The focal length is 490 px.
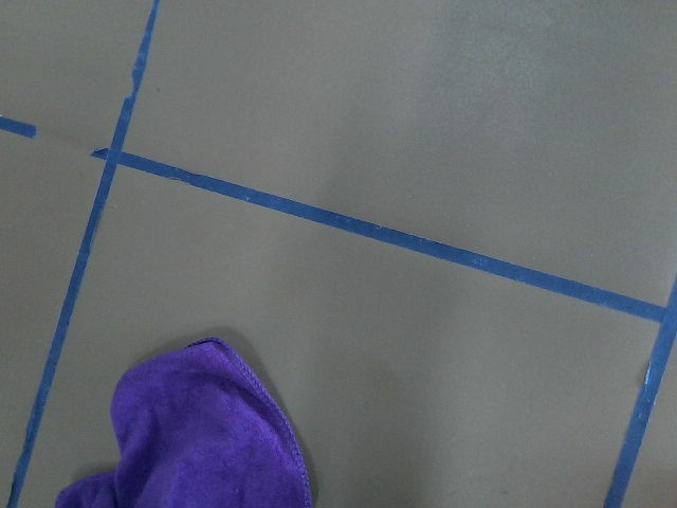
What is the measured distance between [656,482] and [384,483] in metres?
0.168

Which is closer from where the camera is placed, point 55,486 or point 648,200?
point 648,200

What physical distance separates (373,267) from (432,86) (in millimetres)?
128

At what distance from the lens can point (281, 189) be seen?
347 mm

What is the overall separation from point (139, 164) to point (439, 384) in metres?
0.268

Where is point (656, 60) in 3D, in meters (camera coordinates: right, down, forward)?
(0.200, -0.121, 0.307)

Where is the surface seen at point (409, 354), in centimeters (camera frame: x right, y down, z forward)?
(4.7, 6.8, 32.8)

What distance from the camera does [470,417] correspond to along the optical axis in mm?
320

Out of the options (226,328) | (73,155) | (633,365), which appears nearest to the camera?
(633,365)

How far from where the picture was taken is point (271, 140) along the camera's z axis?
0.349 metres

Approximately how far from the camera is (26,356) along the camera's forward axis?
0.378 meters

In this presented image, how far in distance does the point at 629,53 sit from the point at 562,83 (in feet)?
0.145

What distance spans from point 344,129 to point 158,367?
0.211 m

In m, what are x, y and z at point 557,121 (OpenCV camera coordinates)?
(0.141, -0.085, 0.316)

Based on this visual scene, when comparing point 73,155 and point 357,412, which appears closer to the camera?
point 357,412

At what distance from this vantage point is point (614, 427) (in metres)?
0.305

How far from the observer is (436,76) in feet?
1.083

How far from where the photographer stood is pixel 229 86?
1.167 ft

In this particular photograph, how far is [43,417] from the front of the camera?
37.4 centimetres

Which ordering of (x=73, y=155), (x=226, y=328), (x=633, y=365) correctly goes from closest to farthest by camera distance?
(x=633, y=365) < (x=226, y=328) < (x=73, y=155)

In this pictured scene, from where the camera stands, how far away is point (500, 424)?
0.317 meters

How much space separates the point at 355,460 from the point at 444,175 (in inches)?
7.97

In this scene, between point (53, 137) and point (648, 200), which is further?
point (53, 137)
